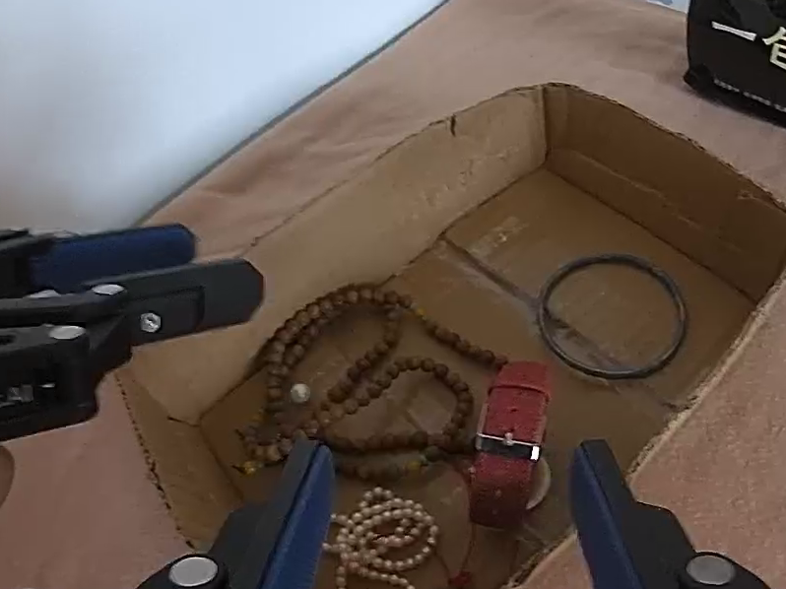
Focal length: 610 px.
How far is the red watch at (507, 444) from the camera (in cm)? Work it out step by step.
Physical size: about 2.2 cm
Edges: (475, 441), (543, 448)
Size in pixels = sqrt((543 - 475)^2 + (448 - 441)^2) = 68 px
Distance from the camera = focal length * physical size / size in pixels = 610 * 2.2 / 68 = 19.7 cm
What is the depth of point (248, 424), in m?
0.26
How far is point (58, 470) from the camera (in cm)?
26.8
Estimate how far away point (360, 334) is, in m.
0.29
